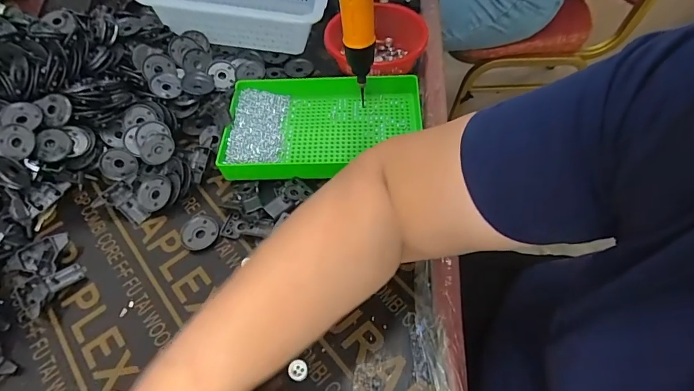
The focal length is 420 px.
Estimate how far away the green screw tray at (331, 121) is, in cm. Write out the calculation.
Edges: (222, 133), (422, 126)
Physical size ≈ 25.6 cm
Size in pixels = √((422 − 222)² + (133 − 126)²) = 200 px
Distance from the camera = focal length × physical size ÷ size in pixels = 420 × 25.6 ÷ 200 = 53.8 cm
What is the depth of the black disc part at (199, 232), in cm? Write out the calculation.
Edges: (180, 232), (219, 232)
Physical size ≈ 4.5 cm
Size in pixels = 219 − 180 = 39 px
Distance from the camera = focal length × physical size ÷ size in pixels = 420 × 4.5 ÷ 39 = 48.5 cm
